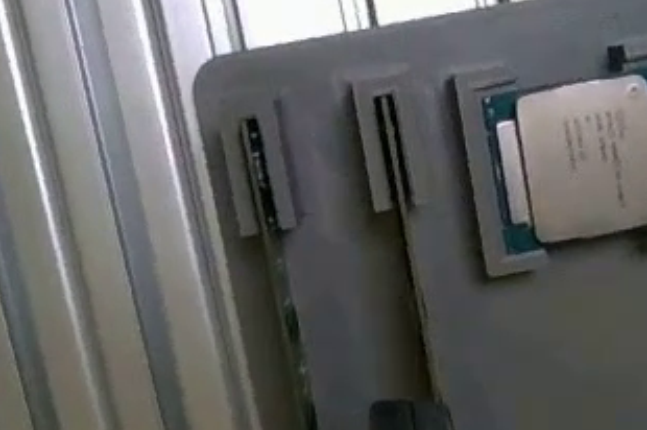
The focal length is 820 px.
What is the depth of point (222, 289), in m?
0.249
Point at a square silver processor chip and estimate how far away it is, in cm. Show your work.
Pixel: (587, 132)
Endpoints: (580, 82), (603, 233)
Size in pixels = sqrt((603 - 580)^2 + (233 - 82)^2) = 153 px
Real size: about 4.2 cm
Distance = focal length * real size / size in pixels = 820 * 4.2 / 153 = 22.5 cm
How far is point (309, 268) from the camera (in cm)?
24.3
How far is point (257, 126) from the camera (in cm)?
22.0
